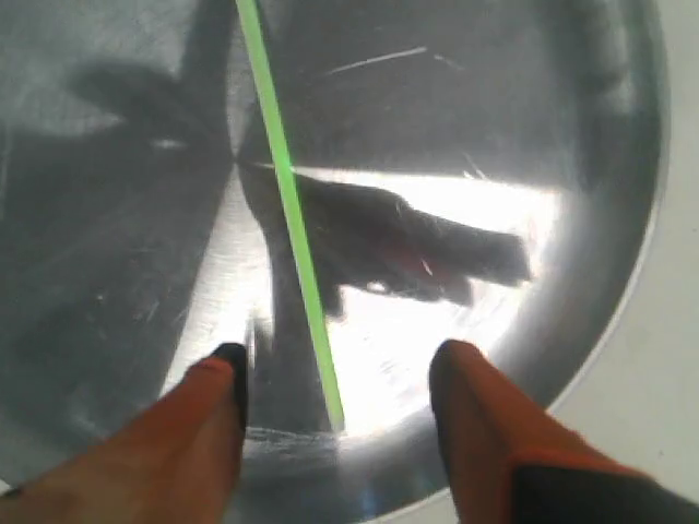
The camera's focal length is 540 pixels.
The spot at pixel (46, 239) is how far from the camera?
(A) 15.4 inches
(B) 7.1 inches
B
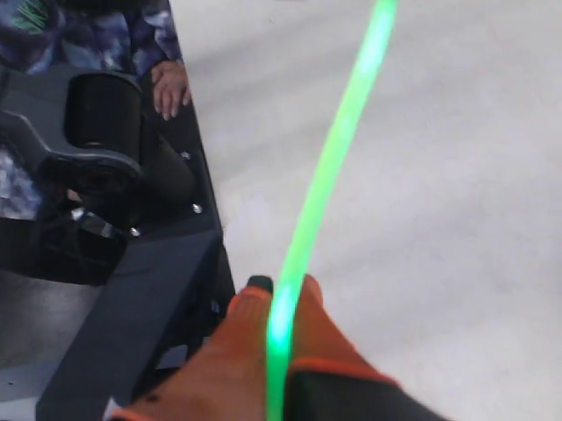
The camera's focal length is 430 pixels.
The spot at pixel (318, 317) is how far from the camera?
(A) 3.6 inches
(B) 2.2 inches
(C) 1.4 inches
A
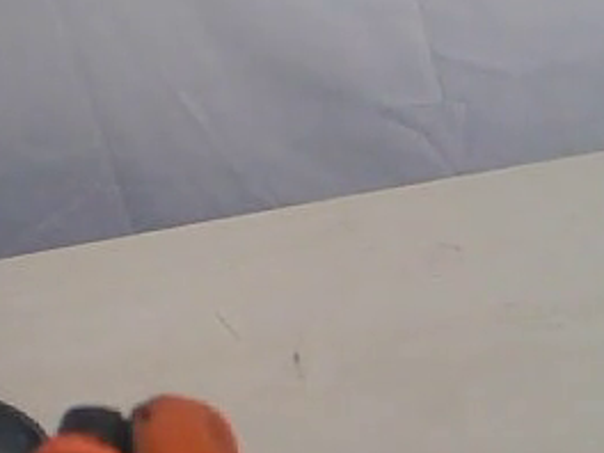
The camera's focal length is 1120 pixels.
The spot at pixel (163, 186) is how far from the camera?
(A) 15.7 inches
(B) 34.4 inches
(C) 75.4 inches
B
